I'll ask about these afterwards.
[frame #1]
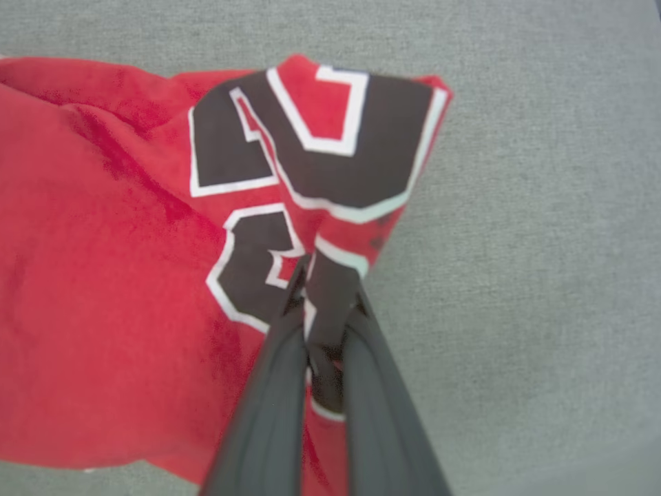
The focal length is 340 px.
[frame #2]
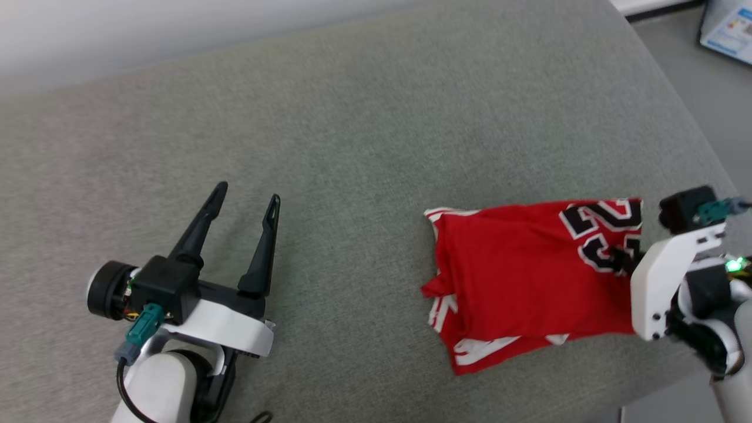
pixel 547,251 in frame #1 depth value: 15.8 cm
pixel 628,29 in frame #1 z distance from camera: 17.0 cm
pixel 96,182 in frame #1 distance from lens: 14.3 cm
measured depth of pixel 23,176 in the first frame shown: 13.9 cm
